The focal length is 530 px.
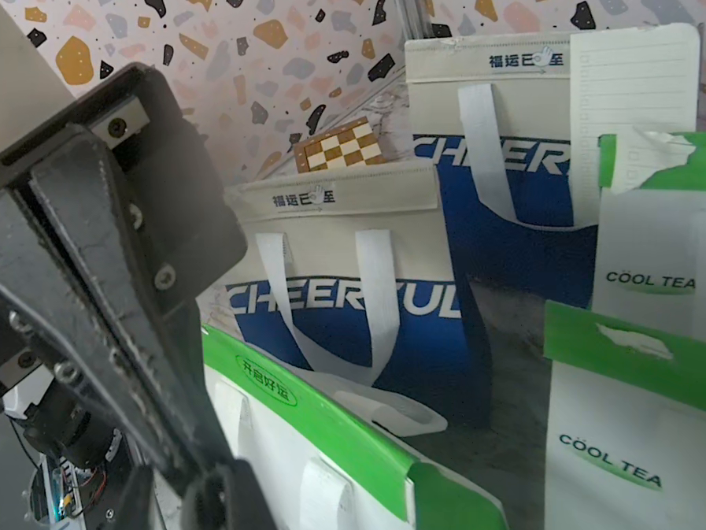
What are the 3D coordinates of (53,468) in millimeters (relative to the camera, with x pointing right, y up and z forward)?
(-370, -240, 619)

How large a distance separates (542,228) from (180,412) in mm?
471

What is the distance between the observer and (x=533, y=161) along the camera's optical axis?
498 mm

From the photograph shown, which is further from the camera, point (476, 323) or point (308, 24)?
point (308, 24)

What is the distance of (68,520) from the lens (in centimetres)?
58.0

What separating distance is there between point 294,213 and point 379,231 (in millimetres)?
66

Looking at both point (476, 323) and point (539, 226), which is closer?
point (476, 323)

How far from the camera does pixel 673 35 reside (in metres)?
0.404

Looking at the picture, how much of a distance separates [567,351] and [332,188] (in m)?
0.175

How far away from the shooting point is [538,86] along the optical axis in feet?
1.509

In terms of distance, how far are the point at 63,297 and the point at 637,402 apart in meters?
0.281

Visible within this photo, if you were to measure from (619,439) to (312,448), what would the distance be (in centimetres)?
15.0

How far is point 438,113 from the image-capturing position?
0.507 metres

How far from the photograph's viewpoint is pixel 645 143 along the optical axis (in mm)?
355

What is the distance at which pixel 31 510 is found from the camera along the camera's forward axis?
1.951 feet

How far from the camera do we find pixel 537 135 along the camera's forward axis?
19.05 inches

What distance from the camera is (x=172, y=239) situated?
15.8cm

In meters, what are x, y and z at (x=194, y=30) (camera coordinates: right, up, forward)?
(-0.238, 0.336, 0.750)

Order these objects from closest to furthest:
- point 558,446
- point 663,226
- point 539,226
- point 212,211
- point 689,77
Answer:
1. point 212,211
2. point 558,446
3. point 663,226
4. point 689,77
5. point 539,226

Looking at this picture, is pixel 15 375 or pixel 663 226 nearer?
pixel 15 375

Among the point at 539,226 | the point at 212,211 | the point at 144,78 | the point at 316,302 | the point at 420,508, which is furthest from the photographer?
the point at 539,226

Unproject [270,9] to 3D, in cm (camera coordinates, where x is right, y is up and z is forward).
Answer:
(-12.8, 38.1, 80.8)

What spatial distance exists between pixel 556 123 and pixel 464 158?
0.256ft
